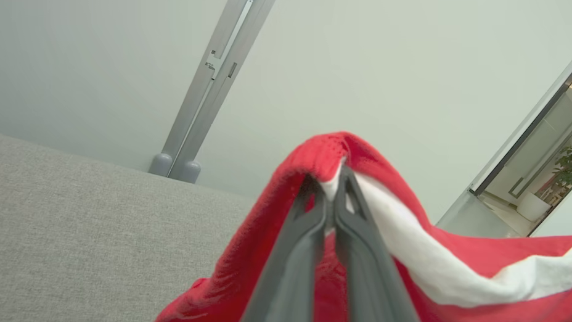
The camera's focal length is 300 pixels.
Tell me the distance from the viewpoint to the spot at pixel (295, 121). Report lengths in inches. about 30.0 inches
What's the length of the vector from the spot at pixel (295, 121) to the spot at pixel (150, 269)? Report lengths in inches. about 21.0 inches
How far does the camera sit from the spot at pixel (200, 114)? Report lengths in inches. about 27.6 inches
